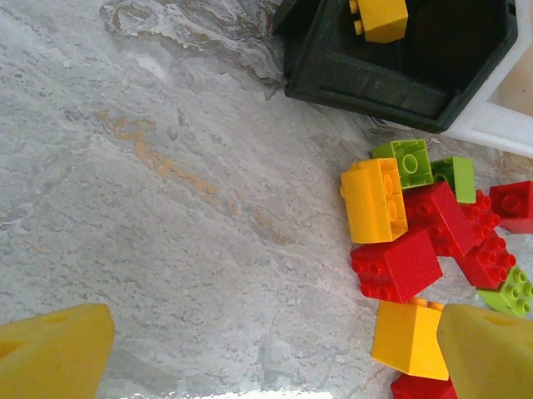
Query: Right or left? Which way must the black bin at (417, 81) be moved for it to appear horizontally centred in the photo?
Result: left
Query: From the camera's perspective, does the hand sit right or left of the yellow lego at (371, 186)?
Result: left
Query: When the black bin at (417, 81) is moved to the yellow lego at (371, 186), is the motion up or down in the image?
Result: down
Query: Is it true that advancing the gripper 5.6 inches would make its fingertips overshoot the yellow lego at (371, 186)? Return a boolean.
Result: true
